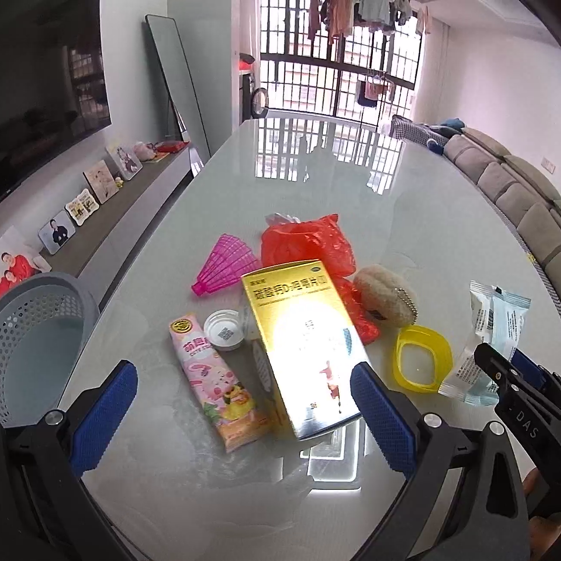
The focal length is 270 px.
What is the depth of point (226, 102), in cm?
180.7
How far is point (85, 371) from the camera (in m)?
0.217
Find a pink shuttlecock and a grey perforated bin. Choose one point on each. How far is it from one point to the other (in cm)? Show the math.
Pink shuttlecock: pixel (230, 260), depth ≈ 26.3 cm
Grey perforated bin: pixel (26, 345), depth ≈ 35.7 cm
Difference in the image plane ≈ 41.0 cm
Depth difference = 35.7 − 26.3 = 9.4 cm
Distance = √(difference in the image plane² + depth difference²) = √(41.0² + 9.4²) = 42.1 cm
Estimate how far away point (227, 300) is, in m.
0.278
